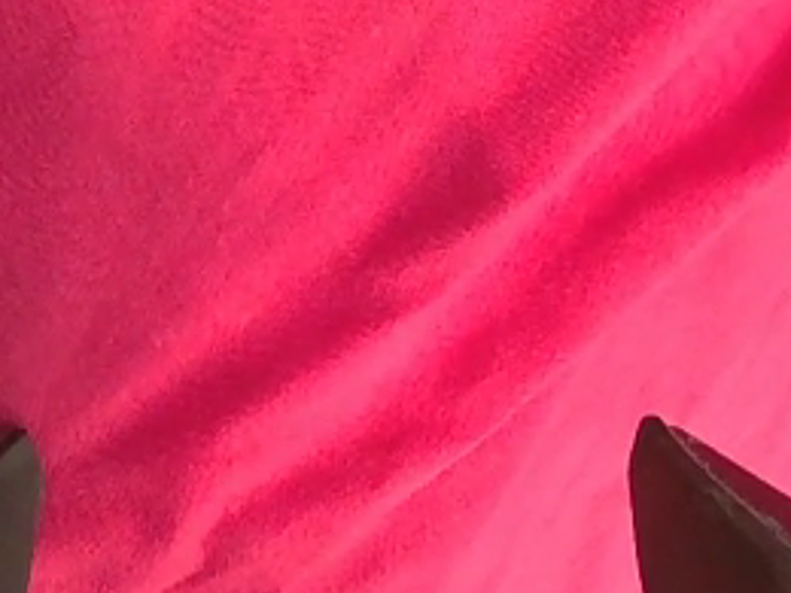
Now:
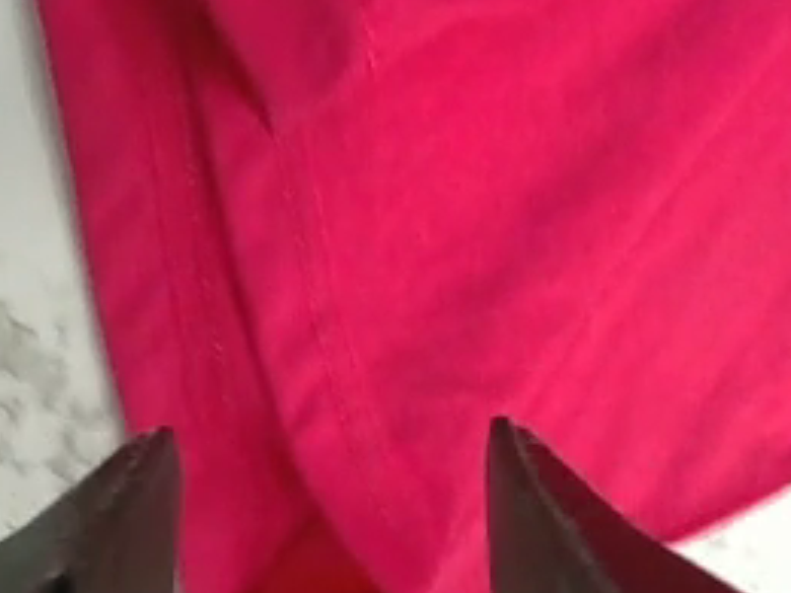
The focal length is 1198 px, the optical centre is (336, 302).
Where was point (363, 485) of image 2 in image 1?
out of view
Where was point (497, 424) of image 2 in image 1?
on the gripper
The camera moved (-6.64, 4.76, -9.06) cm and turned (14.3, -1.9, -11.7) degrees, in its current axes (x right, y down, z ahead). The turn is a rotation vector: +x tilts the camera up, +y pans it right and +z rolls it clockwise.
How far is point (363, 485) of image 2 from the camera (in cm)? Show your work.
Same point in image 1: out of view, so can't triangulate
Depth by eye ≈ 23.9 cm
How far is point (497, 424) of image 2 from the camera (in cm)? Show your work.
Same point in image 1: it moves with the camera, so can't triangulate
Depth by eye ≈ 15.9 cm
